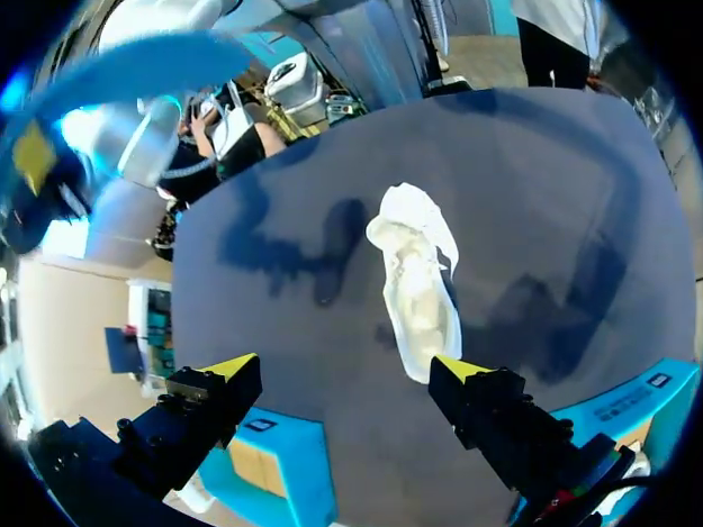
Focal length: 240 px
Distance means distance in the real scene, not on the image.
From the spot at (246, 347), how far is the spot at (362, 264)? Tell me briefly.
About 34.2 cm, straight-line.

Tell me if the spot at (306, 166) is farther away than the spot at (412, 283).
Yes

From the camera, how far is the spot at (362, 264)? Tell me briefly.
It's about 41.2 cm away.

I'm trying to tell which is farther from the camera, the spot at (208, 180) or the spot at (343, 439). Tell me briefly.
I think the spot at (208, 180).

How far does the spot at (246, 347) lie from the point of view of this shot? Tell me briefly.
Its depth is about 49.8 cm.

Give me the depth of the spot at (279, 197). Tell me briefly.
52.8 cm from the camera.

